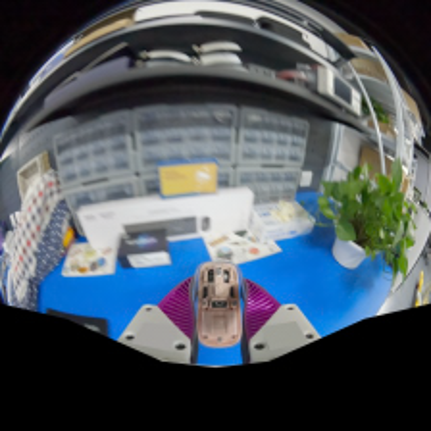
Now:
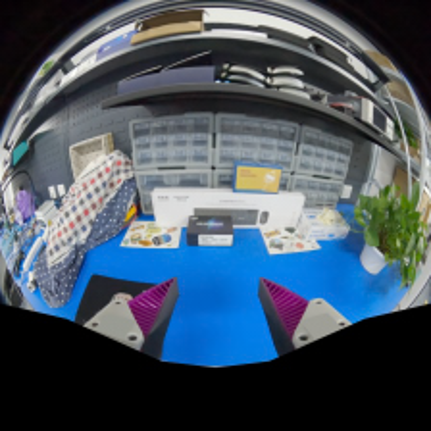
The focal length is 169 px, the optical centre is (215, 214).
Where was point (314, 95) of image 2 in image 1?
[259, 75]
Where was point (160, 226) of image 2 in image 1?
[96, 248]
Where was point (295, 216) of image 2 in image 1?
[244, 216]
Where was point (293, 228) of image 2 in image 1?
[244, 230]
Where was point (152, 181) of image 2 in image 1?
[81, 199]
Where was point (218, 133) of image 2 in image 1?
[137, 132]
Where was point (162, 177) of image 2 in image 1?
[89, 194]
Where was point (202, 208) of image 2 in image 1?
[131, 224]
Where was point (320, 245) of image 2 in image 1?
[280, 246]
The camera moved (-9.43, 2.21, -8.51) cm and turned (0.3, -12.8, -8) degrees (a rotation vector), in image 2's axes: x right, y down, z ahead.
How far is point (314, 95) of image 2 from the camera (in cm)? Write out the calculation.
Match in image 1: (259, 75)
Lens distortion: too large to triangulate
Depth by eye ≈ 49.7 cm
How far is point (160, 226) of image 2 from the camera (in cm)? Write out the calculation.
Match in image 1: (96, 248)
Lens distortion: too large to triangulate
Depth by eye ≈ 60.2 cm
